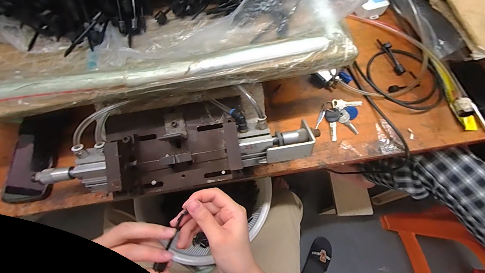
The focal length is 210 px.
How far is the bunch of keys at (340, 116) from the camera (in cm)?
43.0
